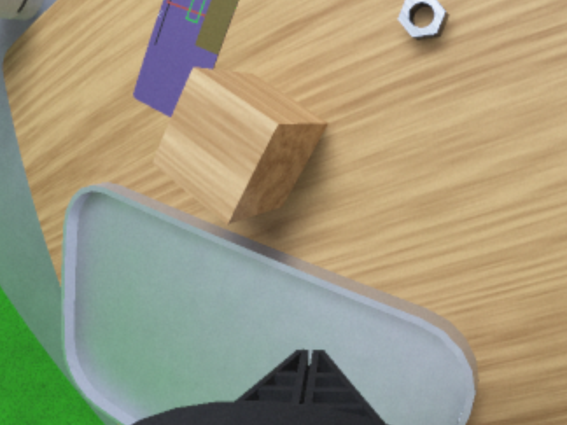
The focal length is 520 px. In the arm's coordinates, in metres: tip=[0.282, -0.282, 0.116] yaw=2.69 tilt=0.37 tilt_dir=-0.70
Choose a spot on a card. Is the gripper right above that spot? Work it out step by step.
Card: at (184, 35)
Going straight down, the gripper lands at: (441, 242)
Offset right in the picture ≈ -0.150 m
Offset up in the picture ≈ 0.108 m
Picture right, in the arm's axes = (cos(yaw), sin(yaw)) = (cos(2.69), sin(2.69)) = (-0.900, 0.436)
Picture up, in the arm's axes = (-sin(yaw), cos(yaw)) = (-0.436, -0.900)
Move = offset right × picture right + offset up × picture up = -0.150 × (-0.900, 0.436) + 0.108 × (-0.436, -0.900) = (0.088, -0.163) m
New position = tip + move = (0.282, -0.282) + (0.088, -0.163) = (0.370, -0.445) m
Distance to move = √(0.088² + (-0.163)²) = 0.185 m
Lined up (within 0.02 m)? 0.185 ≥ 0.02, so no
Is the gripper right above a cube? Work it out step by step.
Cube: at (237, 142)
Going straight down, the gripper lands at: (441, 242)
Offset right in the picture ≈ -0.080 m
Offset up in the picture ≈ 0.048 m
Picture right, in the arm's axes = (cos(yaw), sin(yaw)) = (cos(2.69), sin(2.69)) = (-0.900, 0.436)
Picture up, in the arm's axes = (-sin(yaw), cos(yaw)) = (-0.436, -0.900)
Move = offset right × picture right + offset up × picture up = -0.080 × (-0.900, 0.436) + 0.048 × (-0.436, -0.900) = (0.051, -0.078) m
New position = tip + move = (0.282, -0.282) + (0.051, -0.078) = (0.333, -0.360) m
Distance to move = √(0.051² + (-0.078)²) = 0.093 m
Lined up (within 0.02 m)? 0.093 ≥ 0.02, so no
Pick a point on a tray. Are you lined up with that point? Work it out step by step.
Tray: at (237, 320)
Going straight down, the gripper lands at: (441, 242)
Offset right in the picture ≈ -0.117 m
Offset up in the picture ≈ -0.058 m
Picture right, in the arm's axes = (cos(yaw), sin(yaw)) = (cos(2.69), sin(2.69)) = (-0.900, 0.436)
Picture up, in the arm's axes = (-sin(yaw), cos(yaw)) = (-0.436, -0.900)
Move = offset right × picture right + offset up × picture up = -0.117 × (-0.900, 0.436) + (-0.058) × (-0.436, -0.900) = (0.131, 0.001) m
New position = tip + move = (0.282, -0.282) + (0.131, 0.001) = (0.413, -0.281) m
Distance to move = √(0.131² + 0.001²) = 0.131 m
Lined up (within 0.02 m)? 0.131 ≥ 0.02, so no
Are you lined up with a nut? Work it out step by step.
Nut: at (410, 16)
Going straight down, the gripper lands at: (441, 242)
Offset right in the picture ≈ -0.016 m
Offset up in the picture ≈ 0.106 m
Picture right, in the arm's axes = (cos(yaw), sin(yaw)) = (cos(2.69), sin(2.69)) = (-0.900, 0.436)
Picture up, in the arm's axes = (-sin(yaw), cos(yaw)) = (-0.436, -0.900)
Move = offset right × picture right + offset up × picture up = -0.016 × (-0.900, 0.436) + 0.106 × (-0.436, -0.900) = (-0.032, -0.102) m
New position = tip + move = (0.282, -0.282) + (-0.032, -0.102) = (0.250, -0.384) m
Distance to move = √((-0.032)² + (-0.102)²) = 0.107 m
Lined up (within 0.02 m)? 0.107 ≥ 0.02, so no
